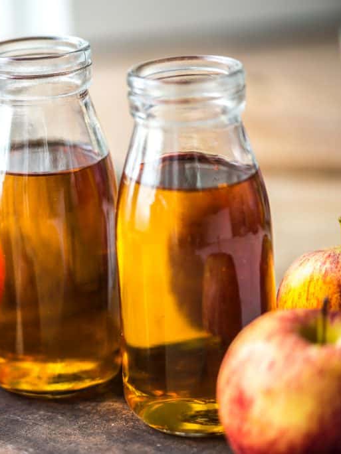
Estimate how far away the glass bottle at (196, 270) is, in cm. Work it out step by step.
Endpoints: (188, 55), (205, 434)
Real size ≈ 14.1 cm
Apparent size = sqrt((205 - 188)^2 + (434 - 55)^2) = 379 px
Focal length ≈ 1600 px
Depth = focal length * real size / apparent size = 1600 * 14.1 / 379 = 59.5 cm
